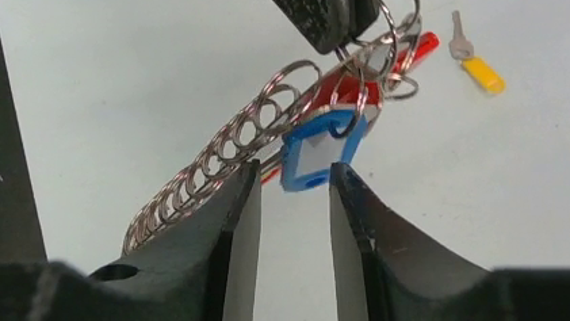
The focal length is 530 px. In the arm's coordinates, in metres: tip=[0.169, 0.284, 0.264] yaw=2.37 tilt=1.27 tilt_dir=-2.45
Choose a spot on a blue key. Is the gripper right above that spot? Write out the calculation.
Blue key: pixel (320, 153)
Spot straight below the gripper: (294, 172)
Error right in the picture ~ 0.005 m
Error up in the picture ~ 0.003 m
Picture right, in the arm's axes = (cos(yaw), sin(yaw)) = (cos(2.37), sin(2.37)) = (-0.717, 0.697)
Picture up, in the arm's axes = (-sin(yaw), cos(yaw)) = (-0.697, -0.717)
Move = error right * picture right + error up * picture up = 0.005 * (-0.717, 0.697) + 0.003 * (-0.697, -0.717) = (-0.006, 0.001) m
Goal = tip + move = (0.169, 0.284) + (-0.006, 0.001) = (0.163, 0.285) m
Length of the move = sqrt((-0.006)**2 + 0.001**2) = 0.006 m
Lined up (within 0.02 m)? 0.006 < 0.02, so yes
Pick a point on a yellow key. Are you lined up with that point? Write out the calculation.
Yellow key: pixel (478, 71)
Spot straight below the gripper: (294, 172)
Error right in the picture ~ 0.259 m
Error up in the picture ~ 0.177 m
Picture right, in the arm's axes = (cos(yaw), sin(yaw)) = (cos(2.37), sin(2.37)) = (-0.717, 0.697)
Picture up, in the arm's axes = (-sin(yaw), cos(yaw)) = (-0.697, -0.717)
Move = error right * picture right + error up * picture up = 0.259 * (-0.717, 0.697) + 0.177 * (-0.697, -0.717) = (-0.309, 0.054) m
Goal = tip + move = (0.169, 0.284) + (-0.309, 0.054) = (-0.140, 0.338) m
Length of the move = sqrt((-0.309)**2 + 0.054**2) = 0.314 m
Lined up (within 0.02 m)? 0.314 >= 0.02, so no
